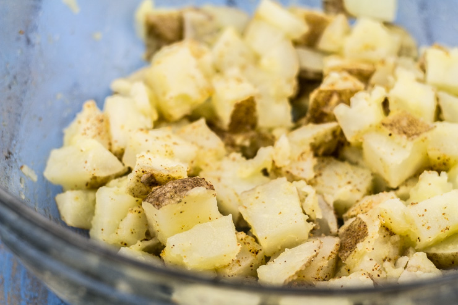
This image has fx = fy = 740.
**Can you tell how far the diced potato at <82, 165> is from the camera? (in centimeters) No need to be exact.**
about 21 centimeters

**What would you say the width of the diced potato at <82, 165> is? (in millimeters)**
about 14 millimeters

